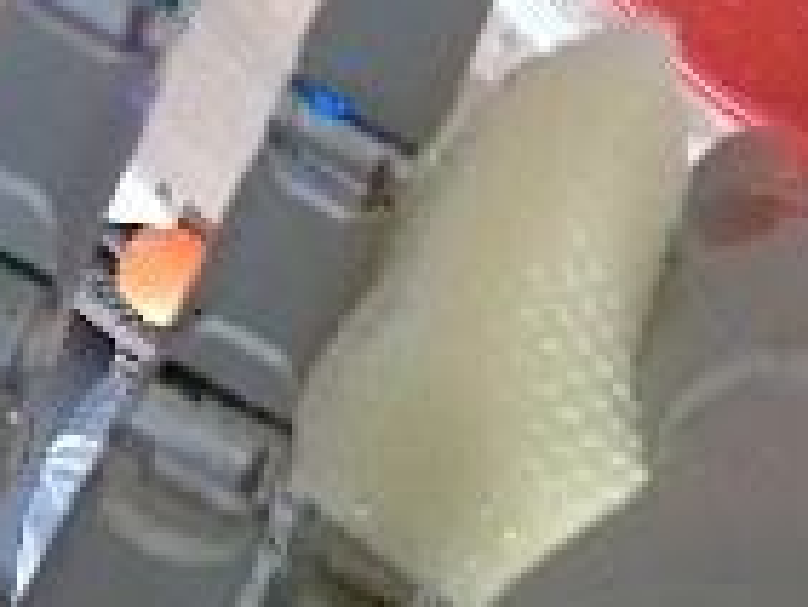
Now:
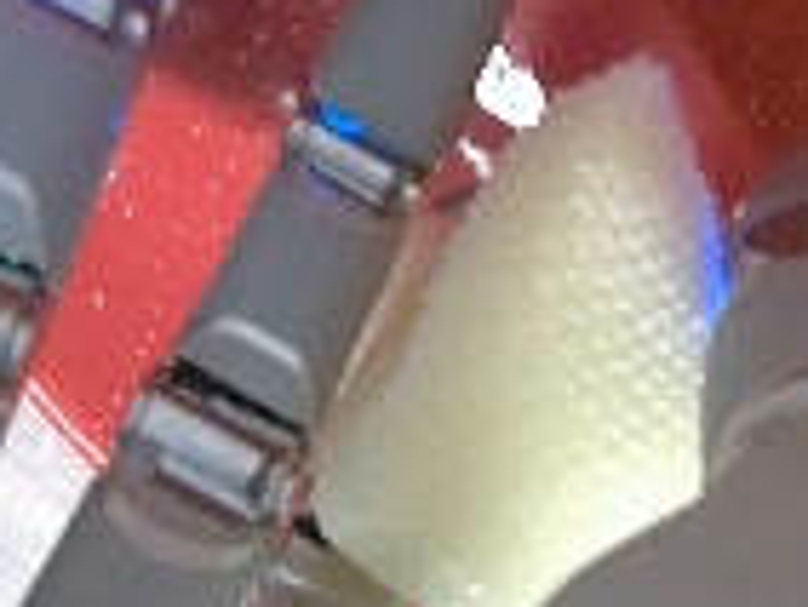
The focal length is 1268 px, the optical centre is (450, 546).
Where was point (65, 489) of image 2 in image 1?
hidden
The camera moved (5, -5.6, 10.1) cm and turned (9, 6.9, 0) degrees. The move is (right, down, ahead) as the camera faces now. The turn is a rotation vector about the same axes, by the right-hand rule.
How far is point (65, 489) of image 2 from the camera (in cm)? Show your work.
Match in image 1: hidden, so can't triangulate
Depth ≈ 33.6 cm
